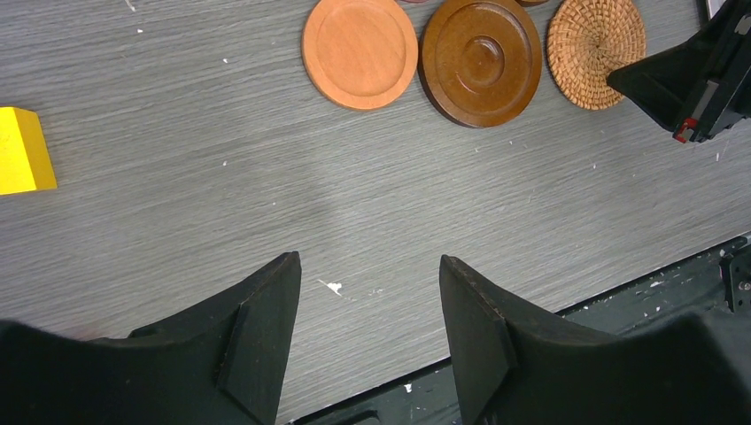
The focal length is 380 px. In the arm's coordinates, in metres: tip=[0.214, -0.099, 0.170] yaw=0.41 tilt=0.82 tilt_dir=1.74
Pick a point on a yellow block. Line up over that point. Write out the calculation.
Yellow block: at (27, 174)
Going straight down, the gripper lands at: (320, 220)
Gap right in the image ≈ -0.179 m
Gap up in the image ≈ 0.035 m
Image right, in the arm's axes = (cos(yaw), sin(yaw)) = (cos(0.41), sin(0.41)) = (0.917, 0.399)
Image up, in the arm's axes = (-sin(yaw), cos(yaw)) = (-0.399, 0.917)
Move = gap right * image right + gap up * image up = -0.179 * (0.917, 0.399) + 0.035 * (-0.399, 0.917) = (-0.178, -0.039) m
New position = tip + move = (0.214, -0.099) + (-0.178, -0.039) = (0.036, -0.138) m
Distance to move = sqrt((-0.178)^2 + (-0.039)^2) = 0.182 m
Lined up before the move (within 0.02 m)? 0.182 >= 0.02, so no
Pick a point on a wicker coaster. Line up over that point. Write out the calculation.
Wicker coaster: at (595, 33)
Going straight down, the gripper lands at: (320, 220)
Gap right in the image ≈ 0.250 m
Gap up in the image ≈ 0.165 m
Image right, in the arm's axes = (cos(yaw), sin(yaw)) = (cos(0.41), sin(0.41)) = (0.917, 0.399)
Image up, in the arm's axes = (-sin(yaw), cos(yaw)) = (-0.399, 0.917)
Move = gap right * image right + gap up * image up = 0.250 * (0.917, 0.399) + 0.165 * (-0.399, 0.917) = (0.163, 0.251) m
New position = tip + move = (0.214, -0.099) + (0.163, 0.251) = (0.377, 0.152) m
Distance to move = sqrt(0.163^2 + 0.251^2) = 0.299 m
Lined up before the move (within 0.02 m)? 0.299 >= 0.02, so no
